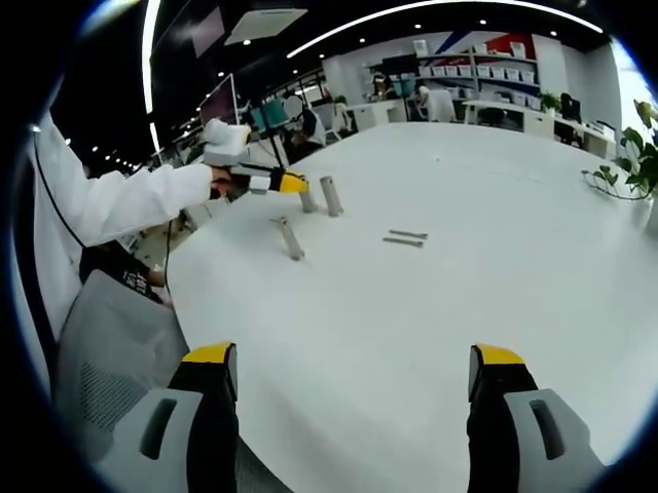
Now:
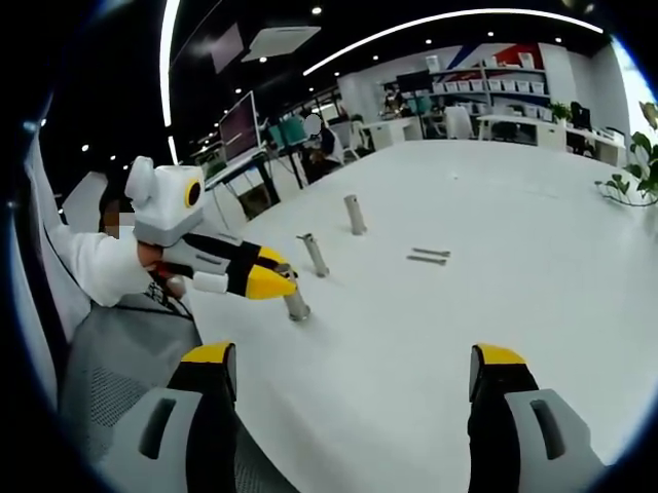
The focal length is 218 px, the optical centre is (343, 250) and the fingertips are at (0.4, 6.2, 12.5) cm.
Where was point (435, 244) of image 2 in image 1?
[413, 226]
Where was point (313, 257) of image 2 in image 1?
[286, 239]
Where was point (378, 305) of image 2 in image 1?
[353, 288]
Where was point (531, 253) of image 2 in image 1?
[512, 238]
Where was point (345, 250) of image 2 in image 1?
[321, 232]
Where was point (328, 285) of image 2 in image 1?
[303, 268]
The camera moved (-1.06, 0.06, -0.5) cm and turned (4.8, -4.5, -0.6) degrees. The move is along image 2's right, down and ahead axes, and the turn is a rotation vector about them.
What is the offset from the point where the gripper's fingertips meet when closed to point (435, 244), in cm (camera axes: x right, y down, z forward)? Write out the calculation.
In image 1: (413, 226)
Lens distortion: small
Corrected for the turn = (413, 226) rotated by (-4.8, 4.5, 0.6) degrees = (432, 245)
Disparity in x = 432 - 435 = -3 px, too small to triangulate
Depth by eye ~ 28.5 cm
Right of the camera ~ 12.9 cm
Down from the camera ~ -0.9 cm
Offset = (right, down, depth) - fingertips = (12.9, -0.9, 28.5) - (0.4, 6.2, 12.5) = (12.5, -7.1, 16.0) cm
Is that point where the fingertips would close? no
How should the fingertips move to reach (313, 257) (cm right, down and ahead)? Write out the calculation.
In image 1: (286, 239)
Lens distortion: small
Corrected for the turn = (286, 239) rotated by (-4.8, 4.5, 0.6) degrees = (304, 257)
Disparity in x = 304 - 313 = -9 px, too small to triangulate
Depth by eye ~ 28.1 cm
Right of the camera = (x - centre x) * depth / focal length = (313 - 343) * 28.1 / 218 = -3.9 cm
Down from the camera = (y - centre y) * depth / focal length = (257 - 250) * 28.1 / 218 = 0.9 cm
Offset = (right, down, depth) - fingertips = (-3.9, 0.9, 28.1) - (0.4, 6.2, 12.5) = (-4.3, -5.3, 15.6) cm
Is that point where the fingertips would close? no
